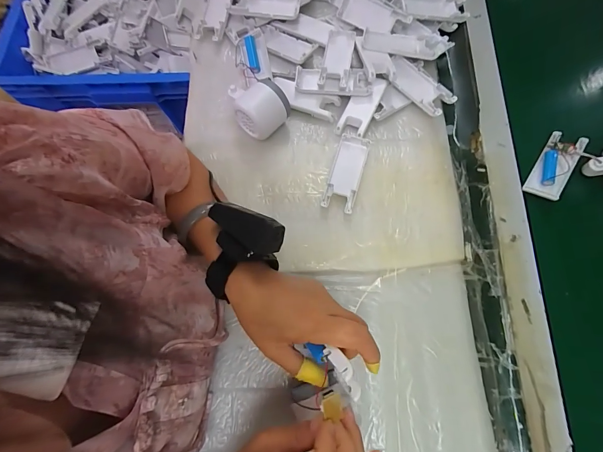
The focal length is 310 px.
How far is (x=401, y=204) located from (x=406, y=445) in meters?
0.26

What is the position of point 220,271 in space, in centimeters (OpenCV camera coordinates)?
(-7.5, 4.2, 28.5)

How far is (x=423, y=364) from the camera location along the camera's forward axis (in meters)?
0.34

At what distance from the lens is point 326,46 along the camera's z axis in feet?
1.49

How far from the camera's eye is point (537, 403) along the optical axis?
32.6cm

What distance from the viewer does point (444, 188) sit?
0.39 m

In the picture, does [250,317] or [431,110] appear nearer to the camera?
[250,317]

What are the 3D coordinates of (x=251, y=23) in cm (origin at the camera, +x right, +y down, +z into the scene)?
(-7.5, -30.2, 45.9)

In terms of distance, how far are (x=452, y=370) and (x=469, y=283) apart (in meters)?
0.10

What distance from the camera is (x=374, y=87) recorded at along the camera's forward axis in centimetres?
41.5

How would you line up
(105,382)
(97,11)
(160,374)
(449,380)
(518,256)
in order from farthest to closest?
(97,11) → (518,256) → (449,380) → (160,374) → (105,382)

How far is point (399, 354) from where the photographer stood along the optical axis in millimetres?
343

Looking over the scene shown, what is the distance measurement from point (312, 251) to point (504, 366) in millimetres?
246

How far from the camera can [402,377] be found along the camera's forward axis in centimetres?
33.6

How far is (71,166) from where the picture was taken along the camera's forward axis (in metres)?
0.18

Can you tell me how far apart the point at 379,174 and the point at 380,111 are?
0.09 meters

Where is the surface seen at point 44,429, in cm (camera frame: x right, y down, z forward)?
(-15.3, 12.2, 18.4)

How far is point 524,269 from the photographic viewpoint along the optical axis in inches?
14.51

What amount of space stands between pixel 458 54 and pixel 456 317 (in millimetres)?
359

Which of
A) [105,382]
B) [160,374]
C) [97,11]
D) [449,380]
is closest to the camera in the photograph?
[105,382]

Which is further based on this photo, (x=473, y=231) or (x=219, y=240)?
(x=473, y=231)

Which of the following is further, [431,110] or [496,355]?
[431,110]

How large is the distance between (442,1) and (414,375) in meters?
0.52
